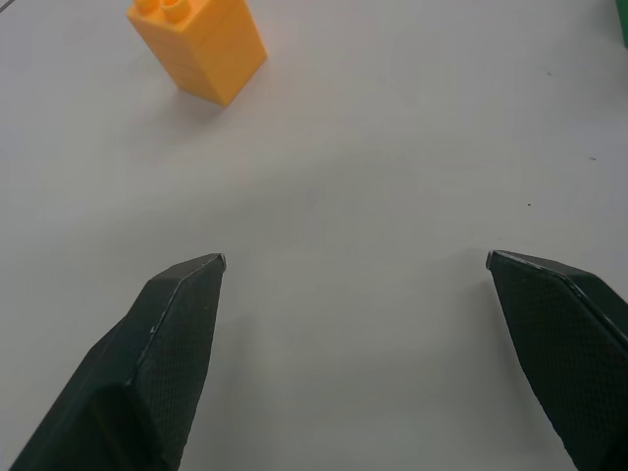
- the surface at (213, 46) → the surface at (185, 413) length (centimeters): 11.9
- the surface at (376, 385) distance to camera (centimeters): 9.7
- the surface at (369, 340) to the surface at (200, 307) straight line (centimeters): 4.5
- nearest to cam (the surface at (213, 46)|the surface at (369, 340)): surface at (369, 340)
